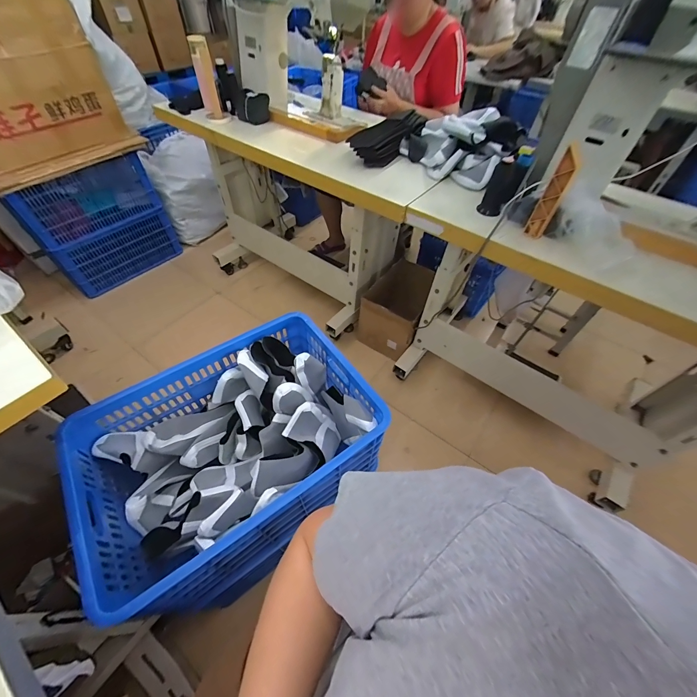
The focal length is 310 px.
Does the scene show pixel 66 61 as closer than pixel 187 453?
No

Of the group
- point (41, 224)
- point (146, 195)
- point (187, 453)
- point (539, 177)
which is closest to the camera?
point (187, 453)

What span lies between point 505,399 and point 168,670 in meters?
1.361

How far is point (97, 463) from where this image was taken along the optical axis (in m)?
0.683

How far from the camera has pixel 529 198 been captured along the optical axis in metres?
0.756

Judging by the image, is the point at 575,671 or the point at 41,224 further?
the point at 41,224

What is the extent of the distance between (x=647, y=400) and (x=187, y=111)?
215.6cm

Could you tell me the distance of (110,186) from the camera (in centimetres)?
149.5

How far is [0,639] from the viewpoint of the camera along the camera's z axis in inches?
13.10

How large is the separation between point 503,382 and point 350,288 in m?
0.722

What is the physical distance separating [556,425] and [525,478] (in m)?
1.205

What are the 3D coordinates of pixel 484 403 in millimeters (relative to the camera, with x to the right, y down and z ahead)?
(582, 235, 1342)

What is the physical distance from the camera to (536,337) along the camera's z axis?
156.7 centimetres

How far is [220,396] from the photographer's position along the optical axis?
814 millimetres

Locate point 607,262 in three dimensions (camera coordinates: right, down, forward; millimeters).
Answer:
(617, -206, 746)

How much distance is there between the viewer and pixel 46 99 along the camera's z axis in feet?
4.028

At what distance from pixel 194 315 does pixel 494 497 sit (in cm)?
176.8

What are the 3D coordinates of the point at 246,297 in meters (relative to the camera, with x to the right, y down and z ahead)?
(-0.554, -0.276, 1.706)

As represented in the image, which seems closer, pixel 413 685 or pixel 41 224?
pixel 413 685

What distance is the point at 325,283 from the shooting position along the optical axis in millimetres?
1466

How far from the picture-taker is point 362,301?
1.323 m

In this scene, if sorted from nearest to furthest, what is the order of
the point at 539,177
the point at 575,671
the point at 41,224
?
the point at 575,671 < the point at 539,177 < the point at 41,224

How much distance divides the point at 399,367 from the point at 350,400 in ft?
1.939
